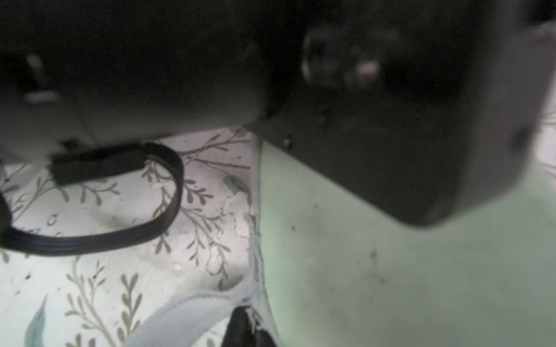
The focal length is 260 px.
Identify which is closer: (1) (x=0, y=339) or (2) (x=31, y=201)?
(1) (x=0, y=339)

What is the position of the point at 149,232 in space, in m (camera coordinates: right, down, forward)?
(-0.059, 0.025, 0.114)

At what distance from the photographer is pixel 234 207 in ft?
0.402

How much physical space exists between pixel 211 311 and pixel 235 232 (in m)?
0.031

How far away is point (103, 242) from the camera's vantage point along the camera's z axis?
11.0cm

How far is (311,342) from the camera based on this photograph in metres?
0.103

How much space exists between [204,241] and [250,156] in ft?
0.150

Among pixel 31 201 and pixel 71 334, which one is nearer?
pixel 71 334

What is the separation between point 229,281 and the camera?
107 mm

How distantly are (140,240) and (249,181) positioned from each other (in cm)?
5.7

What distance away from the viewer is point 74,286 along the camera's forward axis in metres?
0.111

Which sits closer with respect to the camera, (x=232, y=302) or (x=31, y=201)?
(x=232, y=302)

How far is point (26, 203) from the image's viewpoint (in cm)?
13.5

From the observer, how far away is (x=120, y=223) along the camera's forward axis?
0.124 meters

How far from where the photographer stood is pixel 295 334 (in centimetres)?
9.9

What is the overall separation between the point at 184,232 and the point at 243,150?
4.9 cm

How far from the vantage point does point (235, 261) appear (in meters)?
0.111

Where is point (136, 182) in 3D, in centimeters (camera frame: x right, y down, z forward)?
(-7.7, 0.5, 13.4)

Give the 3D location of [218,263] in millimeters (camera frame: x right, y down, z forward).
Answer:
(-26, 36, 111)

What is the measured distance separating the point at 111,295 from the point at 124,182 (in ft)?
0.178
